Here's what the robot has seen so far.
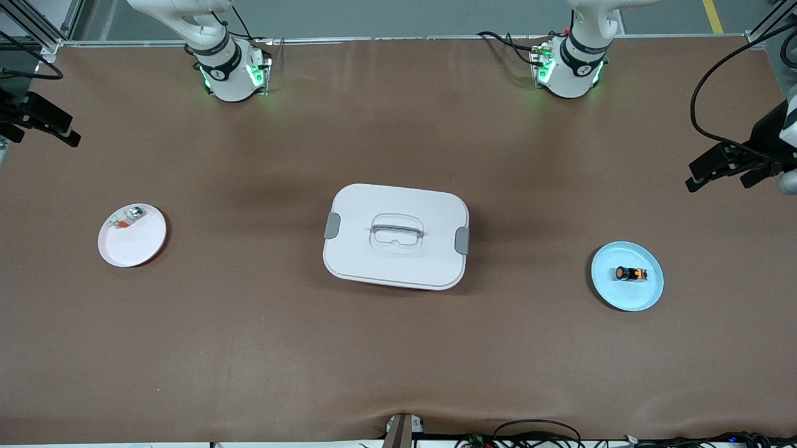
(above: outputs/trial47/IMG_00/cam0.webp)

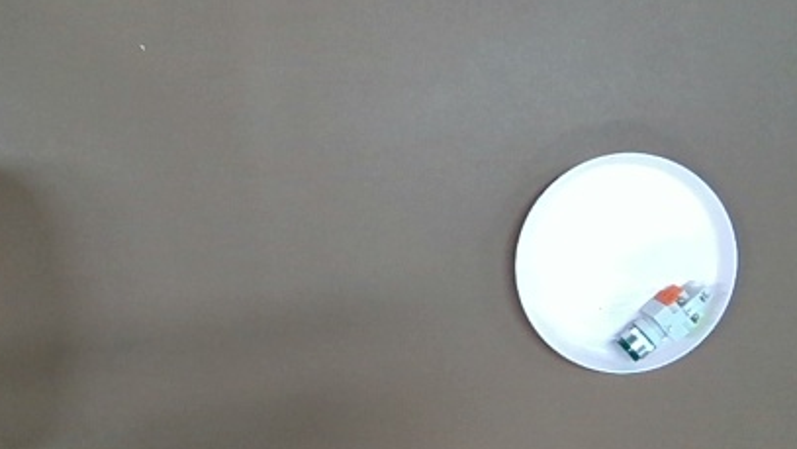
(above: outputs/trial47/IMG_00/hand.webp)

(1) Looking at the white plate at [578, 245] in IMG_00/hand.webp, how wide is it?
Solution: 0.187 m
